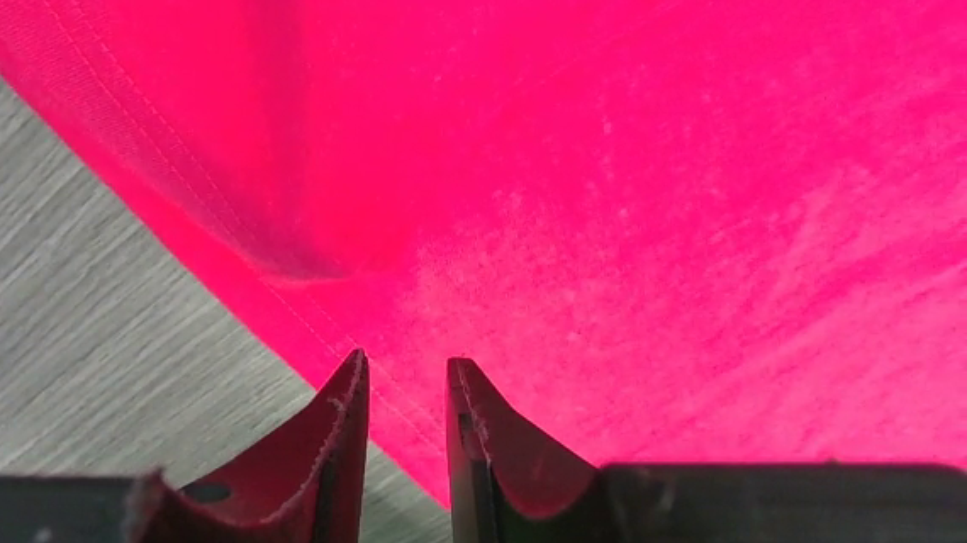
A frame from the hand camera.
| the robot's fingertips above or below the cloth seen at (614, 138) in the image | below |
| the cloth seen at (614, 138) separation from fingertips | 7.8 centimetres |
